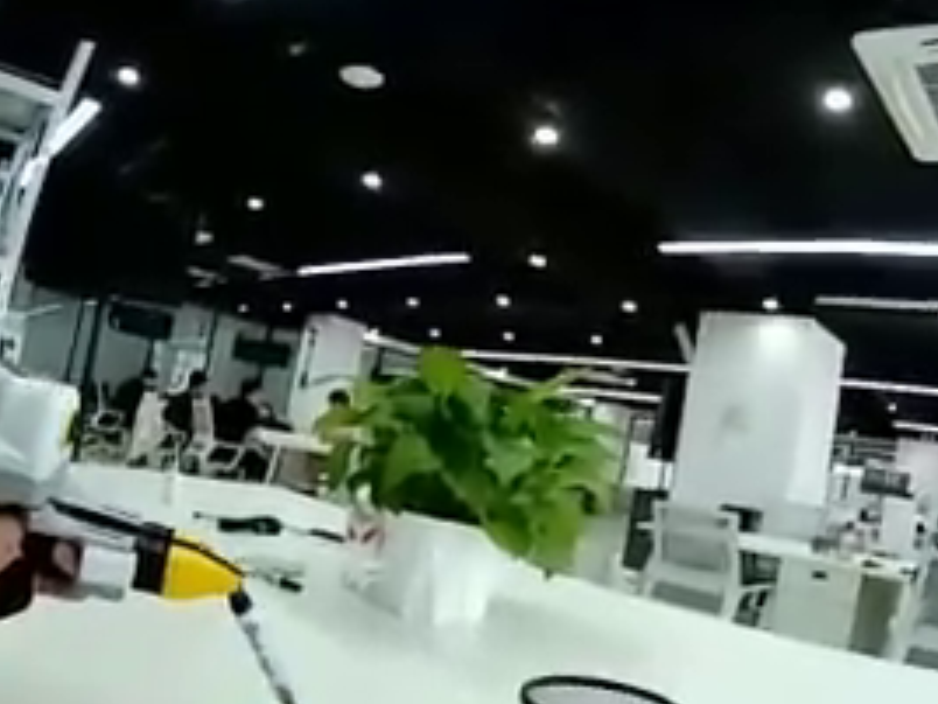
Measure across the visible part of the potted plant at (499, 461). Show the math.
Actual span ≈ 27.4 cm
Opposite edges: (387, 518), (591, 416)
Span in the image = √((591 - 387)² + (518 - 416)²) = 228 px
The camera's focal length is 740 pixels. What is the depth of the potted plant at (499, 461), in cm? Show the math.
Depth = focal length × actual span / span in the image = 740 × 27.4 / 228 = 88.9 cm
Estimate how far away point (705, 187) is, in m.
4.094
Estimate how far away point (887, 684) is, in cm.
85.8
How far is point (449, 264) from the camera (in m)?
5.447
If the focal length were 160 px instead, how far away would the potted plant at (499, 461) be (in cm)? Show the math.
Depth = focal length × actual span / span in the image = 160 × 27.4 / 228 = 19.2 cm
